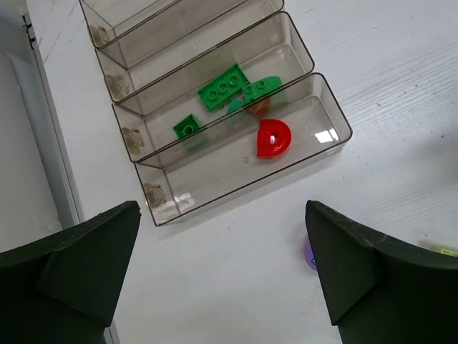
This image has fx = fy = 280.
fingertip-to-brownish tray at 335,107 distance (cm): 19.5
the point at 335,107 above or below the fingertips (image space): above
